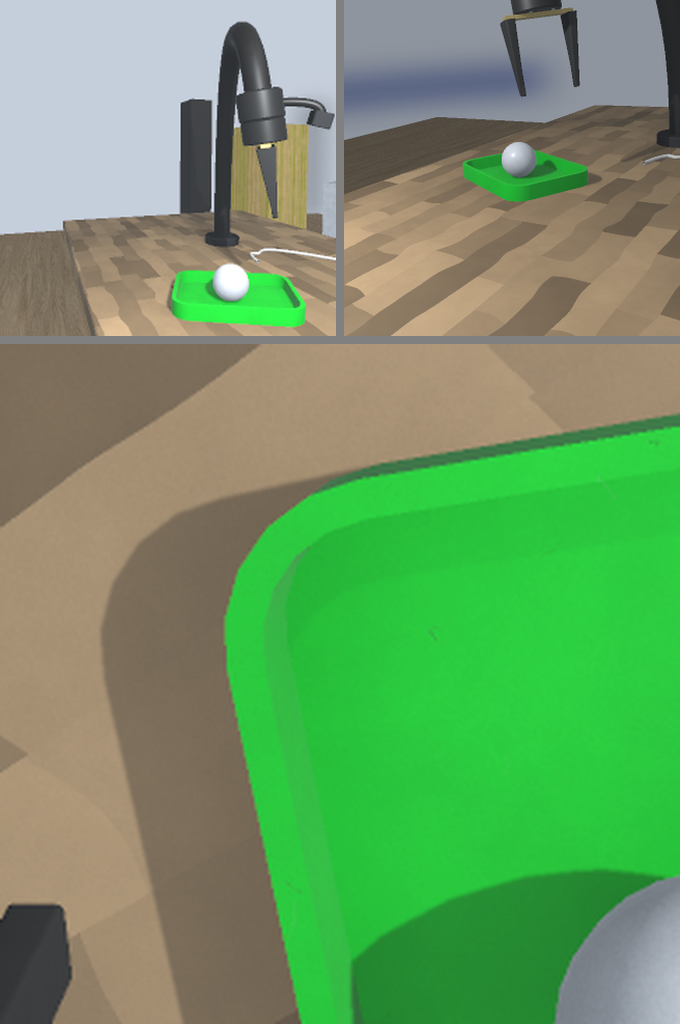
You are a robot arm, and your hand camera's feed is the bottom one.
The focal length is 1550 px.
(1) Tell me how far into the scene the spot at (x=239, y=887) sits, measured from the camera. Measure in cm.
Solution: 30.3 cm
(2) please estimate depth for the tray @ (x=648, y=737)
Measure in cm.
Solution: 27.9 cm
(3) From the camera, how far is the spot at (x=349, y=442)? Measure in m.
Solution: 0.277 m
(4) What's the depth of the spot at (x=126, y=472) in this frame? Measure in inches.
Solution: 11.2 in
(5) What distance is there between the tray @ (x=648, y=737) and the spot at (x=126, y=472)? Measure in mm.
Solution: 106 mm
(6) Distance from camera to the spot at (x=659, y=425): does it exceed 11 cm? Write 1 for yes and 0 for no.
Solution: 1
